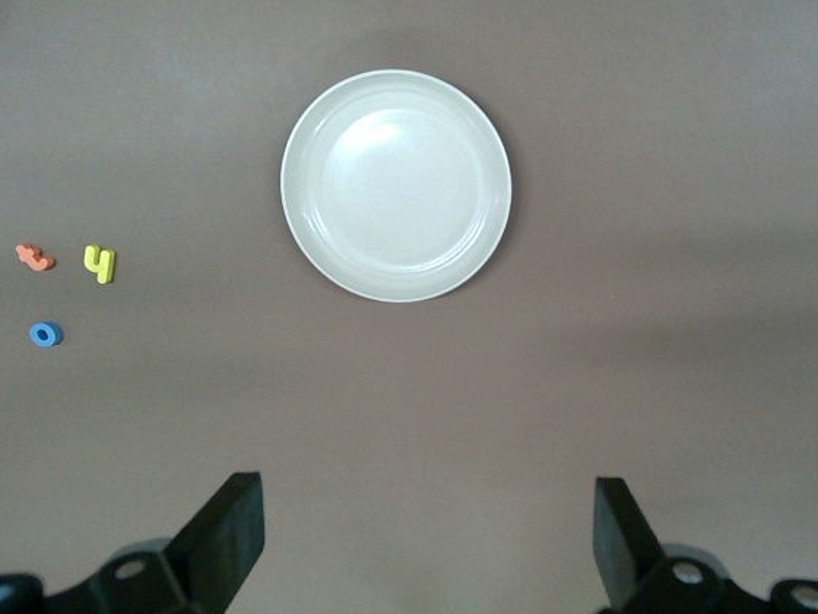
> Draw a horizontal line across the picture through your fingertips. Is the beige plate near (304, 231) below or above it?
Above.
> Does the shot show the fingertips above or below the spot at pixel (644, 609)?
Above.
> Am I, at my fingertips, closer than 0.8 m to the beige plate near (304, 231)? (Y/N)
Y.
